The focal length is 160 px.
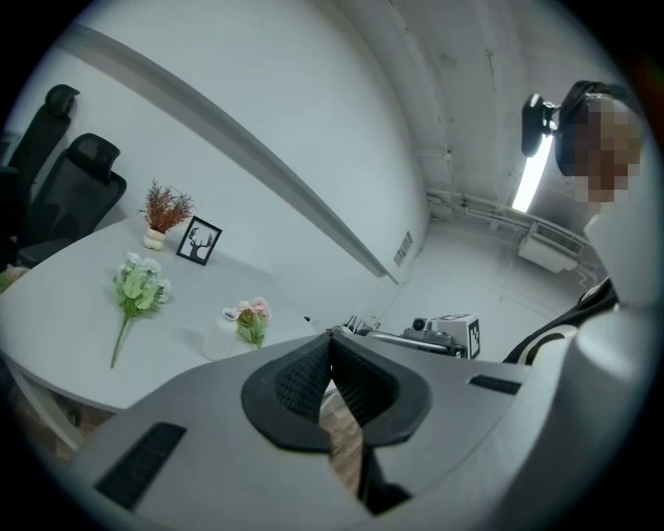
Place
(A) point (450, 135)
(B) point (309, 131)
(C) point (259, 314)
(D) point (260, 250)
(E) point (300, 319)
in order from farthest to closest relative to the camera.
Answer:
(A) point (450, 135)
(D) point (260, 250)
(B) point (309, 131)
(E) point (300, 319)
(C) point (259, 314)

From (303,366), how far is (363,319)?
2746 millimetres

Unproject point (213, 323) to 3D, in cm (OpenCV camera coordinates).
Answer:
(-25.4, 13.3, 27.9)

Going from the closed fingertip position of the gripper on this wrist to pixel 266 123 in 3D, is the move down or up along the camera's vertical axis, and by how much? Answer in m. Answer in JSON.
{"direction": "up", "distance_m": 0.849}

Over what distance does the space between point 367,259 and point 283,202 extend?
4.480ft

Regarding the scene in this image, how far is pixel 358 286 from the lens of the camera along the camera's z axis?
218.0 centimetres

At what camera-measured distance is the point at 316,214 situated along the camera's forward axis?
1330 millimetres

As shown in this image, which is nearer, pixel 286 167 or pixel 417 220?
pixel 286 167

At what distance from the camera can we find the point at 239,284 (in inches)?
28.32

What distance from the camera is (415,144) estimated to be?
5.458 feet

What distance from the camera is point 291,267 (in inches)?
53.06

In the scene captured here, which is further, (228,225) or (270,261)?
(270,261)

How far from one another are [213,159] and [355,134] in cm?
108.7

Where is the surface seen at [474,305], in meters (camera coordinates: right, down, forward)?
(2.315, 0.707, 1.950)

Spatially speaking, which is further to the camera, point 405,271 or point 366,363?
point 405,271

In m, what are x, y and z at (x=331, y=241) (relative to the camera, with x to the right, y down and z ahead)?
(0.005, -0.206, 1.548)

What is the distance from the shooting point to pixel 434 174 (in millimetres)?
1933

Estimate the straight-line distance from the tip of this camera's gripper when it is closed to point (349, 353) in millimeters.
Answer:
24

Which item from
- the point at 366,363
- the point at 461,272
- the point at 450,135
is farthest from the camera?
the point at 461,272

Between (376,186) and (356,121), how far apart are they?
63.5 centimetres

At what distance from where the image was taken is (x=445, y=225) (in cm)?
272.9

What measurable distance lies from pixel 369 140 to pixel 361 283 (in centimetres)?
174.0

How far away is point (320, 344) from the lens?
9.2 cm

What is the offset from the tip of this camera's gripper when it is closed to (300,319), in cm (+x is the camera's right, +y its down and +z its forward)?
(-16.5, 24.7, 65.9)

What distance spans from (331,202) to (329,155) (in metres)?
0.363

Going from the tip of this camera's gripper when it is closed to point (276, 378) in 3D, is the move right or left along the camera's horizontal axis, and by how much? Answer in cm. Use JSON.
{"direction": "left", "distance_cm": 3.2}

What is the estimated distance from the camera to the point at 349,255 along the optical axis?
70.85 inches
